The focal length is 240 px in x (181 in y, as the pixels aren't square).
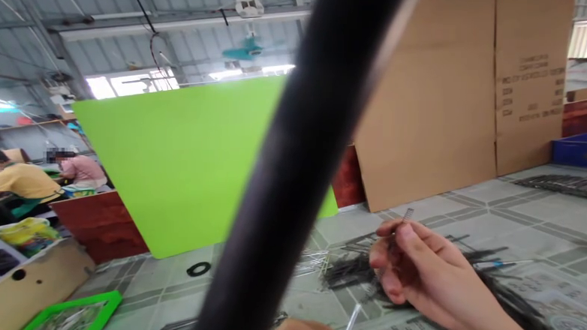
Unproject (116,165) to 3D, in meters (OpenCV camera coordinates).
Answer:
(-0.491, 0.005, 0.662)

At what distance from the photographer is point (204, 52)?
3355 millimetres

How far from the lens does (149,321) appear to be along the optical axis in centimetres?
45.8

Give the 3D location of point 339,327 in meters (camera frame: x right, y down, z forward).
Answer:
(0.080, 0.374, 0.377)

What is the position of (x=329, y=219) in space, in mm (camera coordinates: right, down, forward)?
(121, 246, 771)

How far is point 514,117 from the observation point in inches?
36.30

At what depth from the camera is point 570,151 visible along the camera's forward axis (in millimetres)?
979

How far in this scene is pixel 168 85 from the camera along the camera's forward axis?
342.0cm

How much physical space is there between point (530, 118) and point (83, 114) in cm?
150.1

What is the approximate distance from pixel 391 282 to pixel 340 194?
68.2 cm

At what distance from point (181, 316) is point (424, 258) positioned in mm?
550

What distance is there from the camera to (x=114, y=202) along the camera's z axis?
26.53 inches

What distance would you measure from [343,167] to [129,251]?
795mm

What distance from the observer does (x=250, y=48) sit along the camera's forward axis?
121.7 centimetres

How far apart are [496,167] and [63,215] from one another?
154.2cm

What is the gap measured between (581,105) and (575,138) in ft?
0.59

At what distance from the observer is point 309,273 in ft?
1.70

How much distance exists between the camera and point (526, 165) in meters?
1.01
